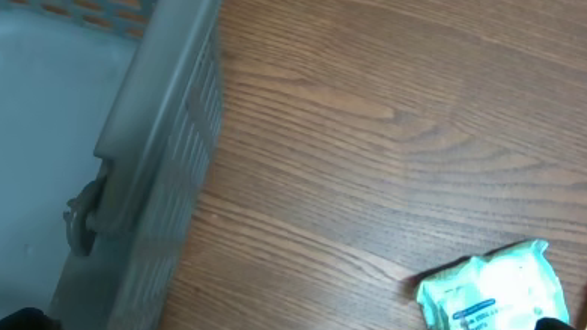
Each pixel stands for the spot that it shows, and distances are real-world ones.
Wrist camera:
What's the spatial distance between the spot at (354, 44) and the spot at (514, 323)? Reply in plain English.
About 25.8cm apart.
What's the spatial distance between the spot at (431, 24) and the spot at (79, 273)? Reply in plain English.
About 37.0cm apart.
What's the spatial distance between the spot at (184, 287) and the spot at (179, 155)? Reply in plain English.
About 16.0cm apart.
